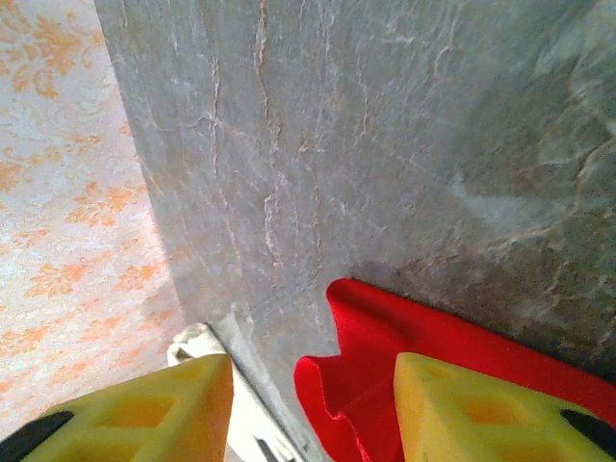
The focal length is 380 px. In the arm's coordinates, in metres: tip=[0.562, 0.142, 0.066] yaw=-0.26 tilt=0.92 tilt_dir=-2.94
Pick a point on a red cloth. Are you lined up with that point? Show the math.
Red cloth: at (383, 326)
Where the gripper would land if it went straight down: (415, 284)
Gap right in the picture ~ 0.000 m
Gap up in the picture ~ -0.015 m
Picture right, in the arm's axes = (cos(yaw), sin(yaw)) = (cos(-0.26), sin(-0.26)) = (0.966, -0.257)
Picture up, in the arm's axes = (-sin(yaw), cos(yaw)) = (0.257, 0.966)
Move = gap right * picture right + gap up * picture up = 0.000 * (0.966, -0.257) + (-0.015) * (0.257, 0.966) = (-0.004, -0.014) m
Goal = tip + move = (0.562, 0.142) + (-0.004, -0.014) = (0.558, 0.128) m
Length of the move = sqrt((-0.004)**2 + (-0.014)**2) = 0.015 m
Lined up (within 0.02 m)? 0.015 < 0.02, so yes
